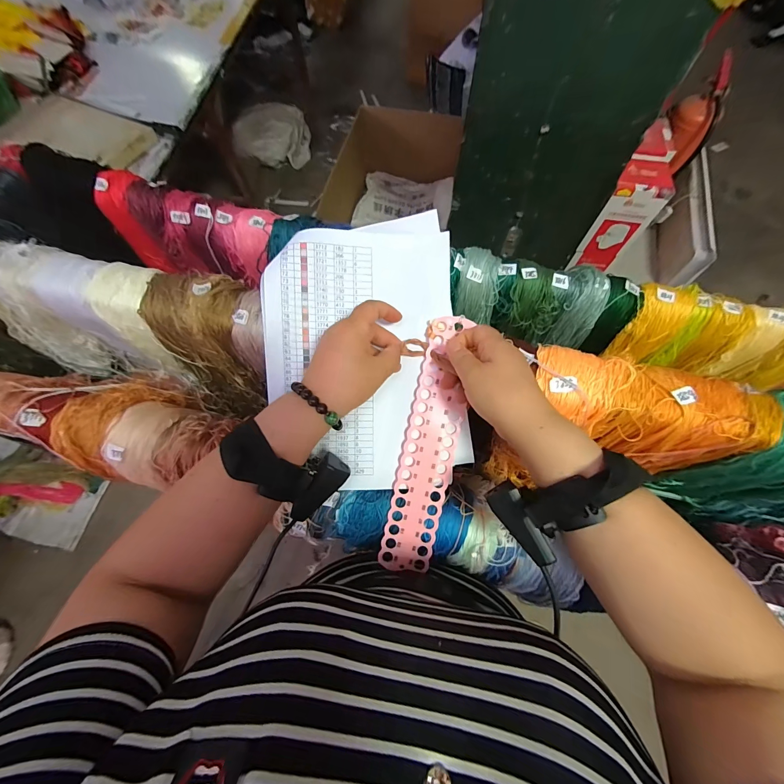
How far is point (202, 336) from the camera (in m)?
0.430
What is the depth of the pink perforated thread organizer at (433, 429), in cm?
37.9
